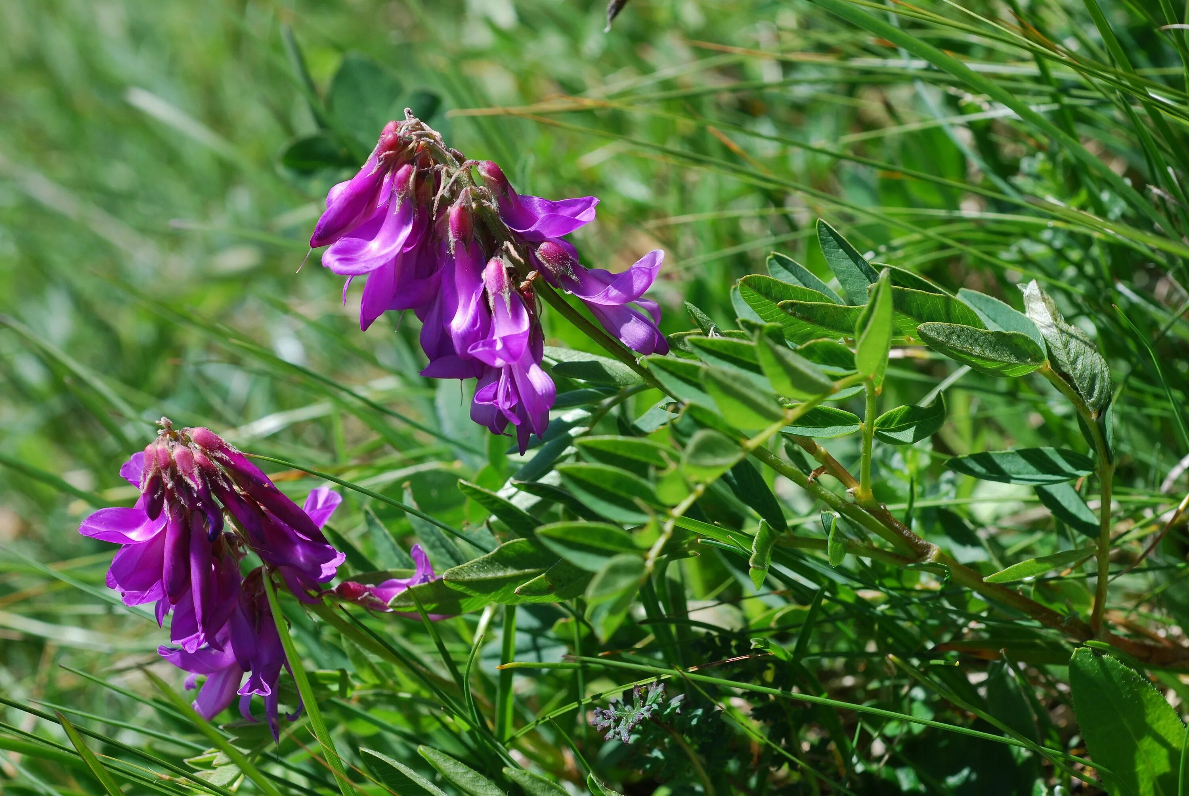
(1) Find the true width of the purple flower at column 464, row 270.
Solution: I'd say 0.054 meters.
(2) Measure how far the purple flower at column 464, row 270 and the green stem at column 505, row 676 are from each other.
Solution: That's roughly 0.072 meters.
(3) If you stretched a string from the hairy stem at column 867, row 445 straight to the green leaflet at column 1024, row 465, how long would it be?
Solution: Estimated: 0.033 meters.
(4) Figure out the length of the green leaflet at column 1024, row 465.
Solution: I'd say 0.023 meters.
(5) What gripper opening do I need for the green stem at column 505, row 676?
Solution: Something like 0.002 meters.
